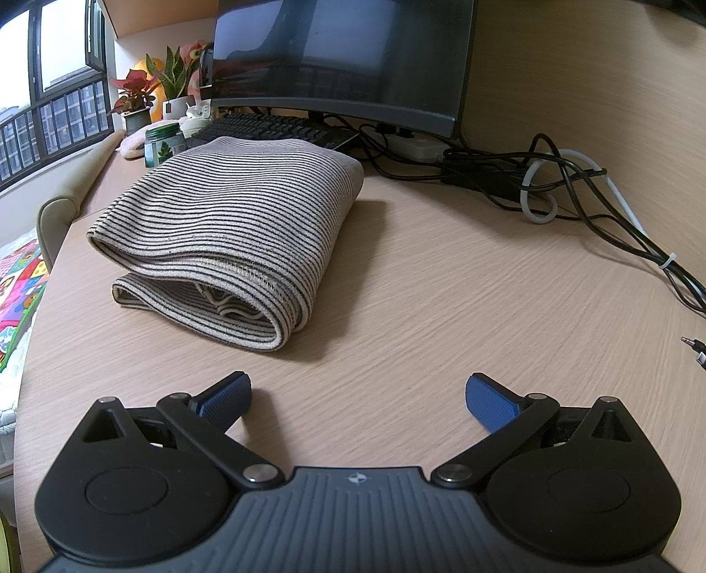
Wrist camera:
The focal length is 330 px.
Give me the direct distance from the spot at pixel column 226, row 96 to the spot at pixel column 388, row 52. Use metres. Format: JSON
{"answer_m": 0.555}

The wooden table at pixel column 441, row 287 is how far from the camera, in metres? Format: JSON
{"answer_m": 0.213}

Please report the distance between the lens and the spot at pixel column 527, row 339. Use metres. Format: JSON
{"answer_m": 0.175}

